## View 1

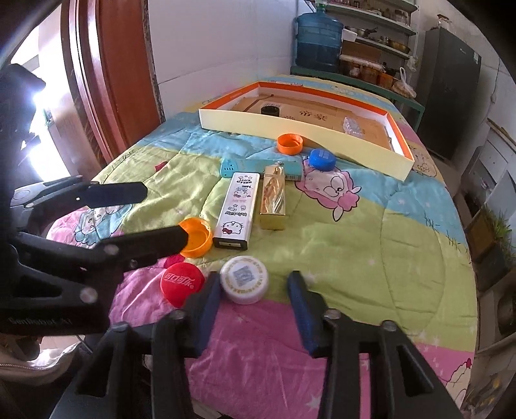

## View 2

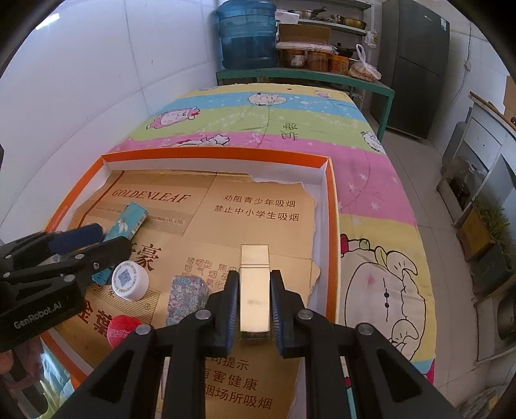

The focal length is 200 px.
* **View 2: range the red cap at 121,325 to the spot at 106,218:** 12.5 centimetres.
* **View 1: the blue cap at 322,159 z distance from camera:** 19.6 centimetres.
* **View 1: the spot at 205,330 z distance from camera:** 7.7 centimetres.
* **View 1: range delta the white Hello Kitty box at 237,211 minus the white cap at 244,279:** 3.6 centimetres.
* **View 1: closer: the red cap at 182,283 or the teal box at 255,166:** The red cap.
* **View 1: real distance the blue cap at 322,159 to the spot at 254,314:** 16.7 centimetres.
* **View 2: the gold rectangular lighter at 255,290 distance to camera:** 10.6 centimetres.
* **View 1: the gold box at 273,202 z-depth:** 14.8 centimetres.
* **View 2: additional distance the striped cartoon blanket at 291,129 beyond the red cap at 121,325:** 17.2 centimetres.
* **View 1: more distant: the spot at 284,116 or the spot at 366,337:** The spot at 284,116.
